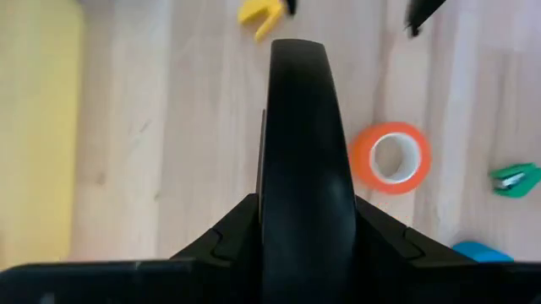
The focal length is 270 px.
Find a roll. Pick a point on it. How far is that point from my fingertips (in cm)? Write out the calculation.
Where the fingertips would meet: at (298, 202), depth: about 11.0 cm
Roll: at (397, 184), depth: about 23.1 cm
Ahead = object depth - fingertip depth = 23.1 - 11.0 = 12.1 cm
Right of the fingertips: about 9.6 cm
Down from the fingertips: about 0.6 cm
Straight-line distance = sqrt(ahead^2 + right^2 + down^2) = sqrt(12.1^2 + 9.6^2 + 0.6^2) = 15.5 cm
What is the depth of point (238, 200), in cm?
24.8
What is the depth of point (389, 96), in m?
0.250
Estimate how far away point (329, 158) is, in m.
0.088
